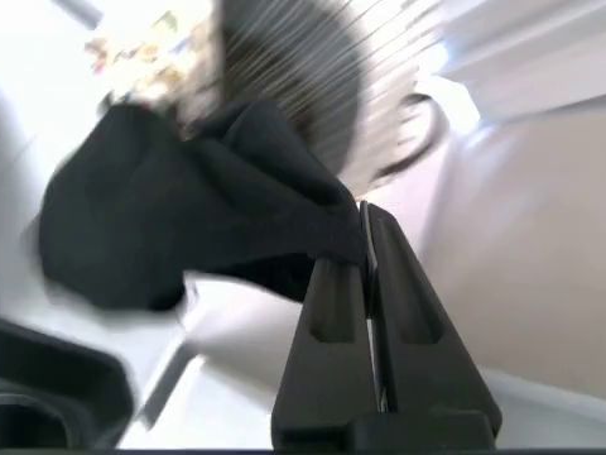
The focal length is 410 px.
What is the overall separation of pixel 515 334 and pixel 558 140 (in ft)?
1.923

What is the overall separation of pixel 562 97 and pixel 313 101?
797 mm

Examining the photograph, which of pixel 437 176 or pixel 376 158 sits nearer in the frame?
pixel 376 158

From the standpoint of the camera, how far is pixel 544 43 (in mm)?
1033

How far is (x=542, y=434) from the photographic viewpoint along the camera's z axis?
870mm

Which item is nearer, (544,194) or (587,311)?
(587,311)

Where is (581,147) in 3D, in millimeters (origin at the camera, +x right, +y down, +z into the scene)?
(780, -225, 1099)

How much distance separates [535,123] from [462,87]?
25.2 centimetres

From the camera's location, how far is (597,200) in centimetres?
100.4

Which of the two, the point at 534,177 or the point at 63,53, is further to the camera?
the point at 534,177

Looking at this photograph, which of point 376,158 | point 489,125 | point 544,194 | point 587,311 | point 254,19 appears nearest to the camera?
point 376,158

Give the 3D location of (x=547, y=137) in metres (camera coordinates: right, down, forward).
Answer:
(0.731, -0.270, 1.181)

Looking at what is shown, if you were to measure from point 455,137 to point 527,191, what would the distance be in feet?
1.183

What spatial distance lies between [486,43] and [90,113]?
1015 mm

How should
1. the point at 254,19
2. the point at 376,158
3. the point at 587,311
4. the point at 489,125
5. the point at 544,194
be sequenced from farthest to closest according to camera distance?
the point at 489,125
the point at 544,194
the point at 587,311
the point at 254,19
the point at 376,158

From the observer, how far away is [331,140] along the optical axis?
2.533 ft

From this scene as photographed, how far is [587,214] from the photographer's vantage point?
3.302 feet

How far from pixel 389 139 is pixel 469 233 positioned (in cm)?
74.4

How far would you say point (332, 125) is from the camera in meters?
0.789

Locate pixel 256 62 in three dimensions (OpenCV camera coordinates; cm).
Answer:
(-9.5, -34.2, 85.5)

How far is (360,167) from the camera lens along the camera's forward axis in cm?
61.3

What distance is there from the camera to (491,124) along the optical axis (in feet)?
4.407

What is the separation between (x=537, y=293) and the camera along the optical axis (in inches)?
39.31
